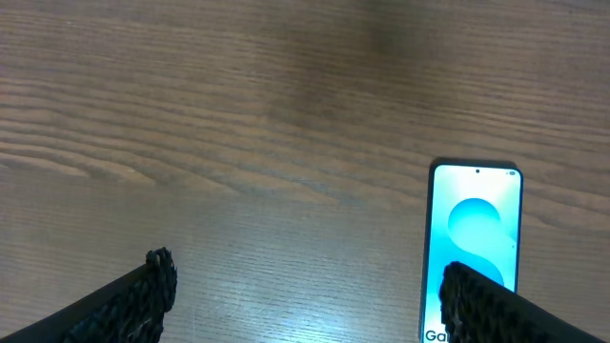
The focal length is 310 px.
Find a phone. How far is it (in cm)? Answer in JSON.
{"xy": [475, 186], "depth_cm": 25.7}
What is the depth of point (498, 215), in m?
0.255
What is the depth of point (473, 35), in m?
0.268
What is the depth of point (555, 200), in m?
0.264
